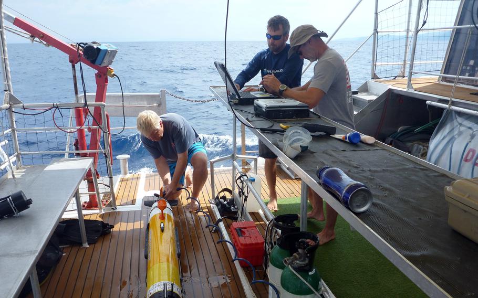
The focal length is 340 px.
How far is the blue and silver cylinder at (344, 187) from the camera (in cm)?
126.8
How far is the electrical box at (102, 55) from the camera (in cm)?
352.1
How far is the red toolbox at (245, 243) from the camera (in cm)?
265.6
